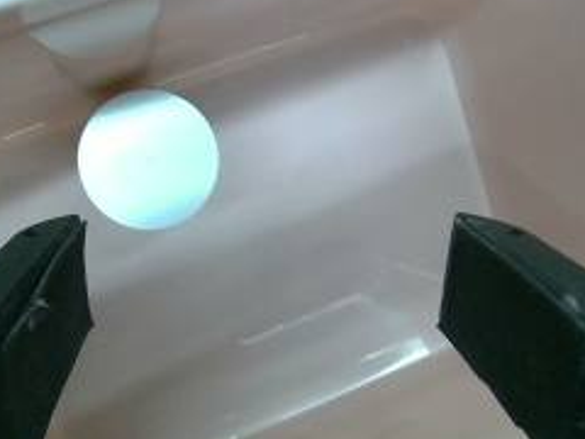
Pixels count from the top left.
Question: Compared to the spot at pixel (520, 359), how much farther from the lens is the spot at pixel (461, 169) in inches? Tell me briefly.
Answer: Approximately 6.0 inches.

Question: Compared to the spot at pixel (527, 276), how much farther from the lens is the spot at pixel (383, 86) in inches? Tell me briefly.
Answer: Approximately 5.5 inches.

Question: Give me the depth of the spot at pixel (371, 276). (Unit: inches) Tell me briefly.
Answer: About 9.2 inches from the camera.

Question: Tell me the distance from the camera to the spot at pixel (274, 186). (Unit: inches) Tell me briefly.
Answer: Around 8.5 inches.

